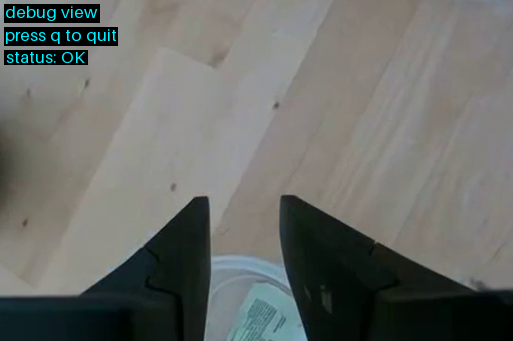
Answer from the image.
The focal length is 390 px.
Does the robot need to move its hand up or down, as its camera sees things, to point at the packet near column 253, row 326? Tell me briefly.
Looks like down.
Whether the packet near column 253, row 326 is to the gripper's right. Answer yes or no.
Yes
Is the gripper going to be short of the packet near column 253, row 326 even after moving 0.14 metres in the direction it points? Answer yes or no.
No
